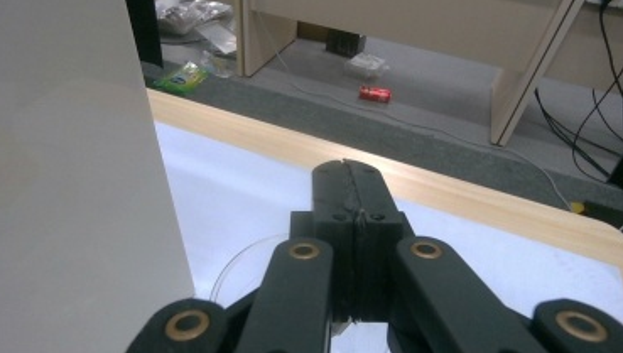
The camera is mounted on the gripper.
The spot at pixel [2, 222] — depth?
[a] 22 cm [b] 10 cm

b

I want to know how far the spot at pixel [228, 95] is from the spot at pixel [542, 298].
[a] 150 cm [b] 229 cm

a

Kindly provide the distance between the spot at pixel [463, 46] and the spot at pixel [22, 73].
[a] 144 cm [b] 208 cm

a

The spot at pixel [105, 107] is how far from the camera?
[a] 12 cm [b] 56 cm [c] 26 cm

a

